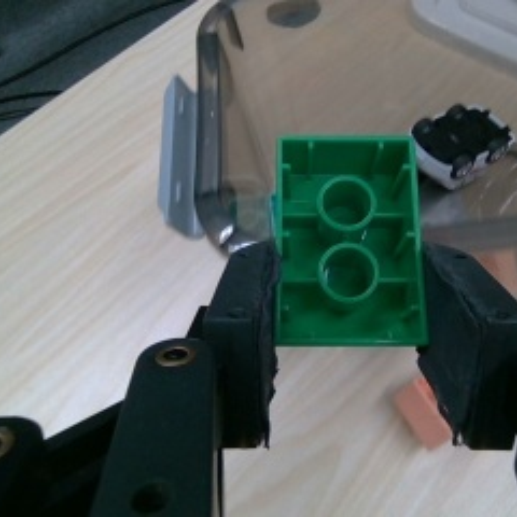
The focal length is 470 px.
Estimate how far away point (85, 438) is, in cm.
6.6
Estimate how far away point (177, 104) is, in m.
0.23
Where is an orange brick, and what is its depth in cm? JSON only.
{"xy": [423, 414], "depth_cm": 23.0}
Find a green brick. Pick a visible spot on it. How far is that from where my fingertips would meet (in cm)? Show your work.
Where the fingertips would meet: pixel (347, 289), depth ≈ 11.4 cm
Green brick: pixel (347, 253), depth ≈ 10.4 cm
Forward = object depth - fingertip depth = 10.4 - 11.4 = -1.0 cm
Right of the fingertips ≈ -0.1 cm
Down from the fingertips ≈ -0.9 cm
Straight-line distance = √(forward² + right² + down²) = √((-1.0)² + (-0.1)² + (-0.9)²) = 1.3 cm
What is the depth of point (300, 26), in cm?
42.0
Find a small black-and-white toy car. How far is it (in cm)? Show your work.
Position in the image: (462, 143)
Opposite edges: (439, 117), (481, 168)
Size in the image = √((481 - 439)² + (168 - 117)²) = 66 px
Real size ≈ 4.2 cm
Depth = focal length × real size / size in the image = 470 × 4.2 / 66 = 29.9 cm
